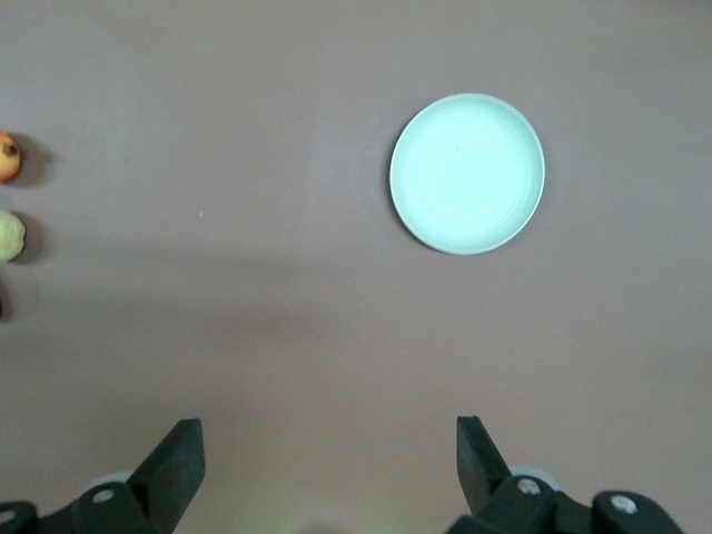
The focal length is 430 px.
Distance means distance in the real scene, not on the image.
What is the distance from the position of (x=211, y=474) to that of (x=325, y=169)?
0.514 m

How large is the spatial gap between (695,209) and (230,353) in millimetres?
743

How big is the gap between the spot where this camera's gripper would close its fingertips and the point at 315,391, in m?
0.528

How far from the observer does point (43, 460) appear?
677mm

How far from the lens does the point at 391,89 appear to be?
2.026ft

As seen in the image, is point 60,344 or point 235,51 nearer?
point 235,51

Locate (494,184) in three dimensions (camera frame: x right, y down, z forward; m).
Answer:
(0.201, -0.125, 0.637)

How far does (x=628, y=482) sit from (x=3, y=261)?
1041 mm

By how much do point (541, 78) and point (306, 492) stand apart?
0.732m

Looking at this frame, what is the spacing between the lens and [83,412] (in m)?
0.670

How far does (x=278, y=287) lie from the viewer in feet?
2.135

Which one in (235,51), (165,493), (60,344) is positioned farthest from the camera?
(60,344)

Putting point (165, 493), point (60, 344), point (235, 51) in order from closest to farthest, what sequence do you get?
point (165, 493) < point (235, 51) < point (60, 344)

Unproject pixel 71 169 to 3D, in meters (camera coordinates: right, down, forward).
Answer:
(-0.419, -0.145, 0.623)

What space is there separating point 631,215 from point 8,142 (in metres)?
0.894

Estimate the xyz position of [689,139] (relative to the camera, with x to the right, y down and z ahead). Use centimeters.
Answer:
(49.2, -19.2, 63.5)

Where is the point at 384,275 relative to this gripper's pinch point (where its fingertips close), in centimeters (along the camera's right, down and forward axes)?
(4.9, -5.0, 48.8)

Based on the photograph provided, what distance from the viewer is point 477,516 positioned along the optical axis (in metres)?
0.090

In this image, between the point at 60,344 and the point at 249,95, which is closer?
the point at 249,95

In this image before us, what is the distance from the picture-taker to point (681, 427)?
0.693 metres

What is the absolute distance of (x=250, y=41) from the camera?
0.605m

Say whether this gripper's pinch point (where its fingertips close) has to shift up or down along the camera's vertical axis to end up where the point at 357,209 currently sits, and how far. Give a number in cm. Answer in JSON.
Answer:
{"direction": "up", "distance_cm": 14.7}

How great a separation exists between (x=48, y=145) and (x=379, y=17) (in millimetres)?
511

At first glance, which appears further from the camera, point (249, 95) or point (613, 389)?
point (613, 389)

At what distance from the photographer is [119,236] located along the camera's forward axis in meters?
0.637

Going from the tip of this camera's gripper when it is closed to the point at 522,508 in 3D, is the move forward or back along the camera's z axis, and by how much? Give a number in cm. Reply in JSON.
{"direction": "back", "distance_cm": 6.8}

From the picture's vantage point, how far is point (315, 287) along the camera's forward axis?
652 mm
